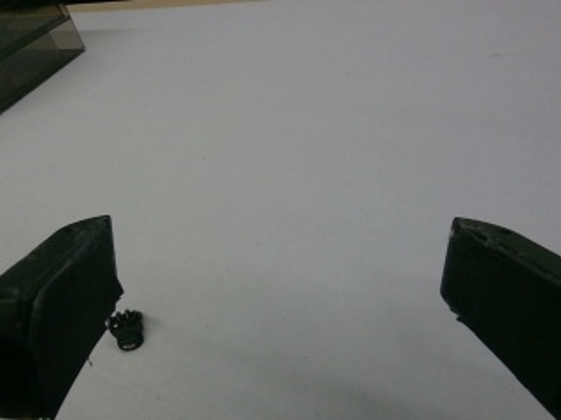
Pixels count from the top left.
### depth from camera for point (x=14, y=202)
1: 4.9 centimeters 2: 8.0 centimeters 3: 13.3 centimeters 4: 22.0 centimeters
4

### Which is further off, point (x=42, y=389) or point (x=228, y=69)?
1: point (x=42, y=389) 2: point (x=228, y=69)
2

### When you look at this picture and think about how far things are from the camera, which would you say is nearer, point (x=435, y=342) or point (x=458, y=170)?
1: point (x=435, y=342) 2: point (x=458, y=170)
1

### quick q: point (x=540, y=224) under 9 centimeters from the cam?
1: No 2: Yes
1

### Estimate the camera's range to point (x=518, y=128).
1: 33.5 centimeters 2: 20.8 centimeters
2

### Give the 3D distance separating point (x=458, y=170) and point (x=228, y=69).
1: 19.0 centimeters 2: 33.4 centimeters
1

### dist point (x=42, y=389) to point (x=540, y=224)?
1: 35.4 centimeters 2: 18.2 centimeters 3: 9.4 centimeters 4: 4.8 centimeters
2

